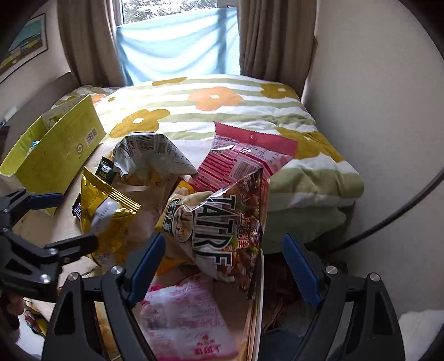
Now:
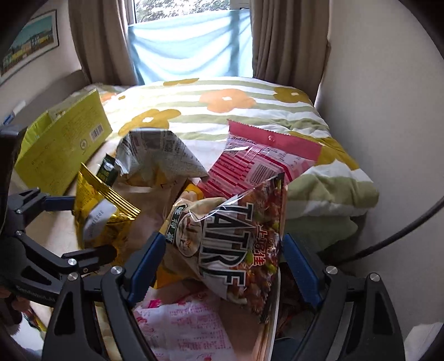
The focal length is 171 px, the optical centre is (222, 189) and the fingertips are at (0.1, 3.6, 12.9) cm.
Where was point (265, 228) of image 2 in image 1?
[247, 216]
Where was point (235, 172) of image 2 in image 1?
[220, 169]
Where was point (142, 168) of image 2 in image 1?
[138, 169]
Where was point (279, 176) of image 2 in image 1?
[259, 171]
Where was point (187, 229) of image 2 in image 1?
[181, 219]
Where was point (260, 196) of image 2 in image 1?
[242, 189]
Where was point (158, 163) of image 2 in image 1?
[153, 164]
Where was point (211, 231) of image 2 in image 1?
[201, 219]
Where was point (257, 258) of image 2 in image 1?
[241, 242]
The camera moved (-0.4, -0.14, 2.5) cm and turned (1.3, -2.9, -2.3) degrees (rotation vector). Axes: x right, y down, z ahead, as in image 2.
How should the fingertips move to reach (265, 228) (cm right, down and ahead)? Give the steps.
Match in image 1: (247, 216)
Lens distortion: too large to triangulate
Depth by eye: about 12.5 cm
Right of the camera: about 3.3 cm
Down from the camera: about 3.0 cm
Offset = (right, down, depth) - fingertips = (3.3, 3.0, 12.5) - (0.1, 3.6, 12.9) = (3.2, -0.6, -0.4) cm
Between the fingers? maybe
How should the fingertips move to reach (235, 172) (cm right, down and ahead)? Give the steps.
Match in image 1: (220, 169)
Lens distortion: small
With the camera's turn undone = (220, 169) rotated by (-1.3, 2.9, 2.3) degrees = (229, 173)
Shift in x = 229 - 235 = -6 px, too small to triangulate
Depth by eye: about 17.3 cm
Right of the camera = (x - centre x) * depth / focal length = (235 - 222) * 17.3 / 171 = 1.3 cm
Down from the camera = (y - centre y) * depth / focal length = (172 - 189) * 17.3 / 171 = -1.7 cm
Offset = (right, down, depth) - fingertips = (1.3, -1.7, 17.3) - (0.1, 3.6, 12.9) = (1.2, -5.3, 4.4) cm
Between the fingers? no
